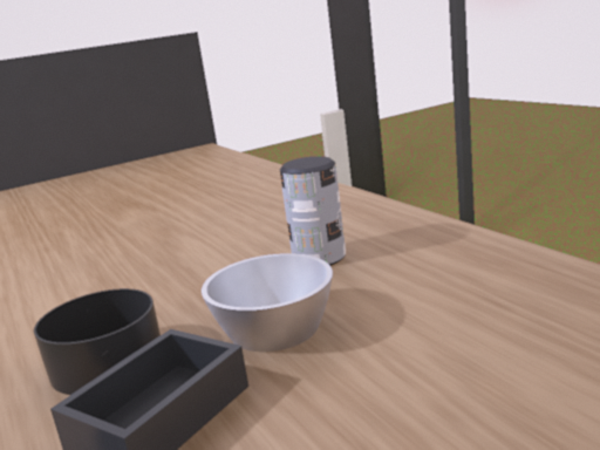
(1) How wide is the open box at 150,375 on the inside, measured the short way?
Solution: 2.7 in
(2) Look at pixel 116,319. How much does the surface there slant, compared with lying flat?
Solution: 89°
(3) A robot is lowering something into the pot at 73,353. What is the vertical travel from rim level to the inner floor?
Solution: 1.9 in
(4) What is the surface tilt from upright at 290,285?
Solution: 22°
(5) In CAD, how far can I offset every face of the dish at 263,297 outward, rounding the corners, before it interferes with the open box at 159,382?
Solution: 1.2 in
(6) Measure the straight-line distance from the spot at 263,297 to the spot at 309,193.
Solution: 5.3 in
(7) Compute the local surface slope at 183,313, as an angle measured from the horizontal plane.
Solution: 0°
